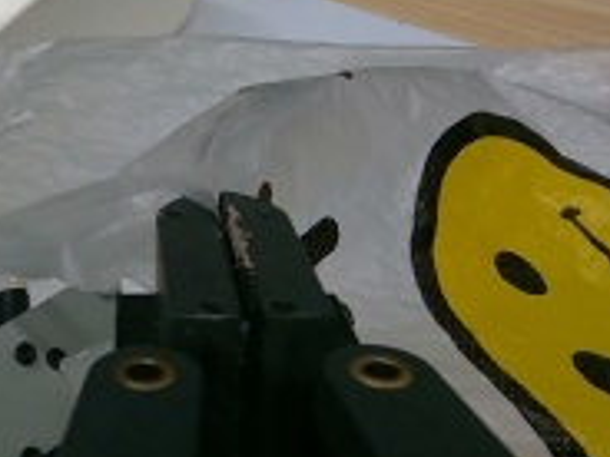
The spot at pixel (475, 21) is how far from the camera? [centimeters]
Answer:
41.5 centimeters
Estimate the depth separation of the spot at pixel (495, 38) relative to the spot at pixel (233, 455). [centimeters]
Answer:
32.8 centimeters
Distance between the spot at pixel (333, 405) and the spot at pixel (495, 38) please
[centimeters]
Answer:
37.1 centimeters
